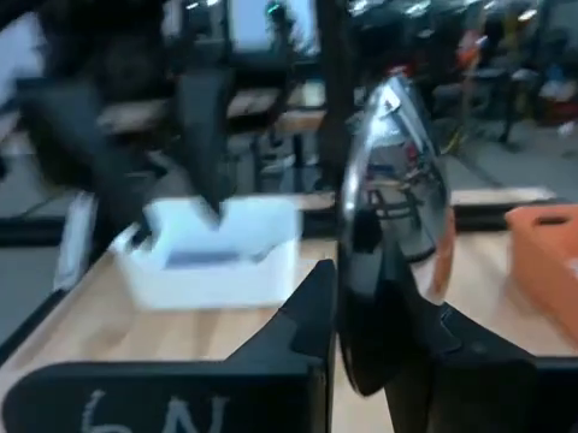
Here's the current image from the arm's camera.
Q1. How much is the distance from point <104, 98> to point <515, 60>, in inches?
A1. 190.1 inches.

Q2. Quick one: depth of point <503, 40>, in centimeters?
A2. 390.2 centimeters.

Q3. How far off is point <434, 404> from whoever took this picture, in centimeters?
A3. 6.3 centimeters.

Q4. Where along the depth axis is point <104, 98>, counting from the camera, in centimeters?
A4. 20.4 centimeters.

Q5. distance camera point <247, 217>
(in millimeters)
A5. 538 millimeters.

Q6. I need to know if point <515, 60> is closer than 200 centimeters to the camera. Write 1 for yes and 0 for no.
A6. 0

